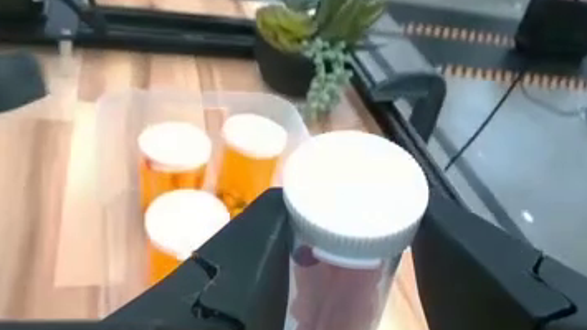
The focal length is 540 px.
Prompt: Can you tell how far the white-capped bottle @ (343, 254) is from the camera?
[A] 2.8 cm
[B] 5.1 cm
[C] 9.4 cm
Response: C

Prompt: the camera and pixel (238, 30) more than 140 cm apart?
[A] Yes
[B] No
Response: B

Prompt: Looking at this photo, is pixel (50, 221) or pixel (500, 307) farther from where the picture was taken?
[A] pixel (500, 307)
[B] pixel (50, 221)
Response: B

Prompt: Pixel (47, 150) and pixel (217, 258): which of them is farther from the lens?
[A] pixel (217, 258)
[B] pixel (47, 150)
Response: B

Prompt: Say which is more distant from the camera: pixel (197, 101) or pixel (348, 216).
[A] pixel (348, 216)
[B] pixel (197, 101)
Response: B

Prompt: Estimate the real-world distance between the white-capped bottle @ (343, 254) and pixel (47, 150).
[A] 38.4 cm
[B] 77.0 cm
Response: A

